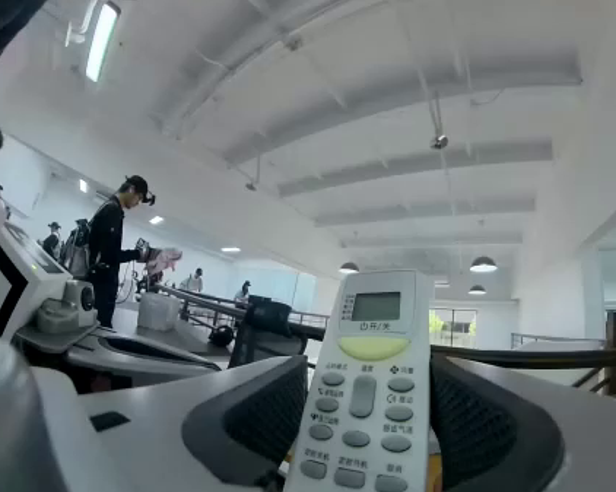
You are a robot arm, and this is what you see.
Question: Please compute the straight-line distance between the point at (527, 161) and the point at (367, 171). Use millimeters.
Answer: around 2819mm

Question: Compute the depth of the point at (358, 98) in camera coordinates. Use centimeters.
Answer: around 253cm

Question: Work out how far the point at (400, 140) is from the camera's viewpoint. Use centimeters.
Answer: around 308cm

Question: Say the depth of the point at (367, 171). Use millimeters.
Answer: around 3988mm

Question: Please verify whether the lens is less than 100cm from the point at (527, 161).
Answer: no

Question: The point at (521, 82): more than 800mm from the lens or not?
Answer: yes

